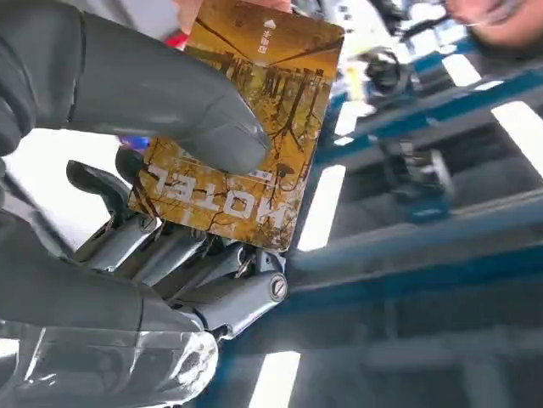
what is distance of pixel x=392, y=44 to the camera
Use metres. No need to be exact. 2.07 metres
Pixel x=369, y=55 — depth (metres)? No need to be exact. 2.12 metres
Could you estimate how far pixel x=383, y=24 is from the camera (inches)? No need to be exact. 78 inches
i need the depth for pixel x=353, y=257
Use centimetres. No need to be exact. 276 centimetres
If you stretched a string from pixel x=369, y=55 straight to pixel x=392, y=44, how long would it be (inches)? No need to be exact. 5 inches
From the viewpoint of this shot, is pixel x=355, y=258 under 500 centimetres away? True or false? true
